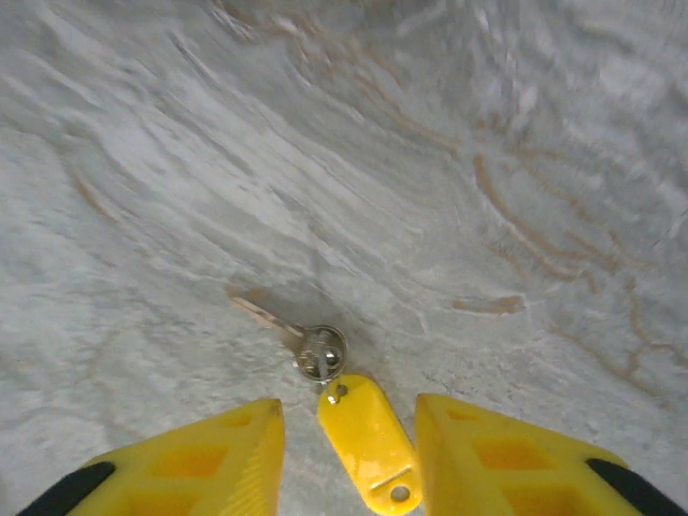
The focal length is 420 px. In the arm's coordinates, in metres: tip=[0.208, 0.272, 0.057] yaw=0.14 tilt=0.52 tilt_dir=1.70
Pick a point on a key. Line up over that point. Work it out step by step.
Key: pixel (320, 352)
Going straight down, the gripper lands at: (348, 379)
Error right in the picture ≈ -0.009 m
Error up in the picture ≈ 0.009 m
Picture right, in the arm's axes = (cos(yaw), sin(yaw)) = (cos(0.14), sin(0.14)) = (0.990, 0.140)
Picture up, in the arm's axes = (-sin(yaw), cos(yaw)) = (-0.140, 0.990)
Move = error right * picture right + error up * picture up = -0.009 * (0.990, 0.140) + 0.009 * (-0.140, 0.990) = (-0.010, 0.008) m
Target = tip + move = (0.208, 0.272) + (-0.010, 0.008) = (0.198, 0.280) m
Distance to move = sqrt((-0.010)^2 + 0.008^2) = 0.013 m
Lined up before the move (within 0.02 m)? 0.013 < 0.02, so yes
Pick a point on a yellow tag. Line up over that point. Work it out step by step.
Yellow tag: pixel (371, 443)
Going straight down, the gripper lands at: (348, 379)
Error right in the picture ≈ 0.006 m
Error up in the picture ≈ -0.020 m
Picture right, in the arm's axes = (cos(yaw), sin(yaw)) = (cos(0.14), sin(0.14)) = (0.990, 0.140)
Picture up, in the arm's axes = (-sin(yaw), cos(yaw)) = (-0.140, 0.990)
Move = error right * picture right + error up * picture up = 0.006 * (0.990, 0.140) + (-0.020) * (-0.140, 0.990) = (0.009, -0.019) m
Target = tip + move = (0.208, 0.272) + (0.009, -0.019) = (0.217, 0.253) m
Distance to move = sqrt(0.009^2 + (-0.019)^2) = 0.021 m
Lined up before the move (within 0.02 m)? 0.021 >= 0.02, so no
